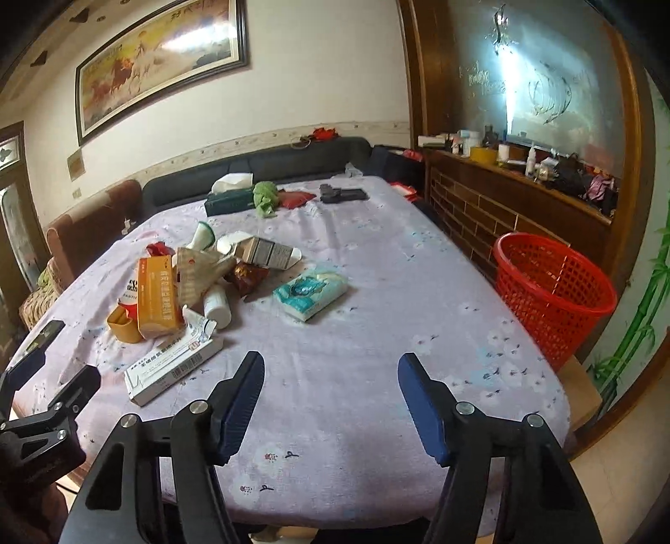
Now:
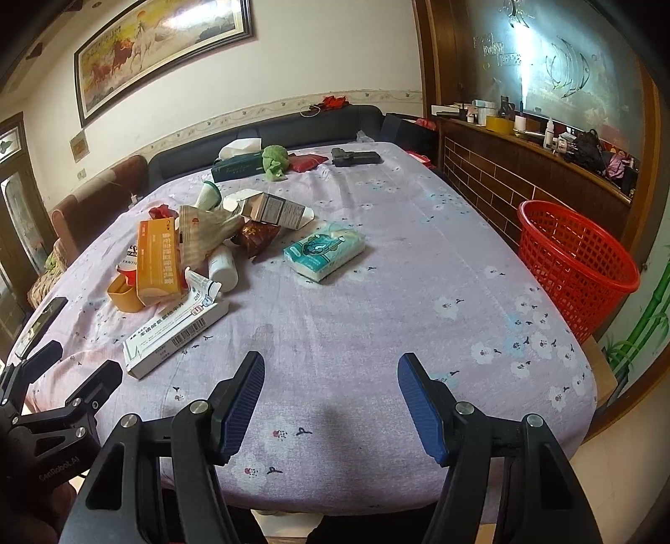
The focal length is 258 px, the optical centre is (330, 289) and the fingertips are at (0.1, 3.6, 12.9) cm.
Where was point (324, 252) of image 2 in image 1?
[309, 294]
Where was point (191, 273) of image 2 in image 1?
[188, 311]
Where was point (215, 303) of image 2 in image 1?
[211, 340]
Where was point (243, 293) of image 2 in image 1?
[236, 331]
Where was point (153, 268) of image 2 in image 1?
[153, 304]
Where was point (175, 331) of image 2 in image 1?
[174, 364]
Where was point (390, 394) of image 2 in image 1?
[368, 422]
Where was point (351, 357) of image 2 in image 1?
[333, 390]
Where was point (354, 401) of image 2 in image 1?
[335, 429]
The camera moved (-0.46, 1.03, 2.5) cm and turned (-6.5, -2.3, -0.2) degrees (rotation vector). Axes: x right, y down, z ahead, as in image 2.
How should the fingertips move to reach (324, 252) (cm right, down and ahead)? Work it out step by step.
In image 1: (309, 294)
Lens distortion: small
With the camera's turn undone = (309, 294) rotated by (6.5, 2.3, 0.2) degrees = (319, 265)
Disparity in y = 265 - 252 = 13 px
Pixels from centre = 265 - 289 = -24 px
Depth = (focal length * move down - pixels from centre * move ahead) / disparity = (258 * 1.03 - (-24) * 2.5) / 13 = (265.74 - (-60)) / 13 = 325.74 / 13 = 25.1 cm
Right of the camera = (x - centre x) * depth / focal length = (324 - 330) * 25.1 / 258 = -0.6 cm
Down from the camera = (y - centre y) * depth / focal length = (252 - 289) * 25.1 / 258 = -3.6 cm
Offset = (right, down, depth) - fingertips = (-0.6, -3.6, 25.1) - (0.1, 3.6, 12.9) = (-0.7, -7.2, 12.2) cm
Would the fingertips close on that exact spot? no
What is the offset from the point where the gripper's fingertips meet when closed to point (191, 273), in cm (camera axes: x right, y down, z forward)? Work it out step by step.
In image 1: (188, 311)
Lens distortion: too large to triangulate
Depth by eye ≈ 22.6 cm
Right of the camera ≈ -13.6 cm
Down from the camera ≈ -1.6 cm
Offset = (right, down, depth) - fingertips = (-13.6, -1.6, 22.6) - (0.1, 3.6, 12.9) = (-13.7, -5.2, 9.7) cm
Would the fingertips close on that exact spot? no
